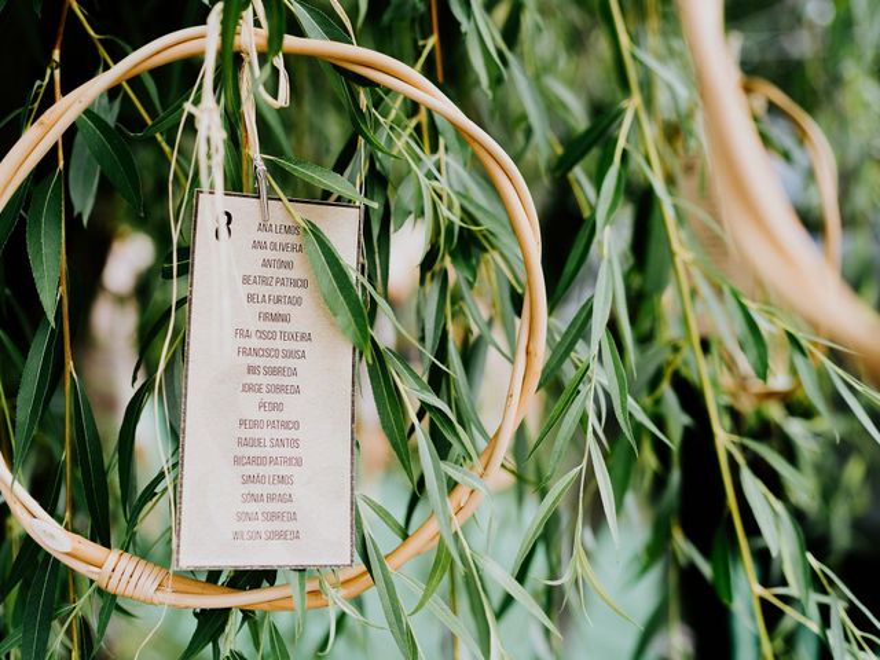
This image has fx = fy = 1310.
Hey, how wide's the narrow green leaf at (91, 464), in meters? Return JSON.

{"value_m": 0.015}

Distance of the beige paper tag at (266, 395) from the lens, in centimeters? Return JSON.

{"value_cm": 68.1}

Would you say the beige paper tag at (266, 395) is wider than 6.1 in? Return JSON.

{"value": false}

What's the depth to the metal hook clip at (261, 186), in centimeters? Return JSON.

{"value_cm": 67.8}

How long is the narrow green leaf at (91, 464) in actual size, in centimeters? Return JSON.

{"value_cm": 10.2}

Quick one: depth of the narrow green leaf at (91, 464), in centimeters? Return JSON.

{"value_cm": 76.6}

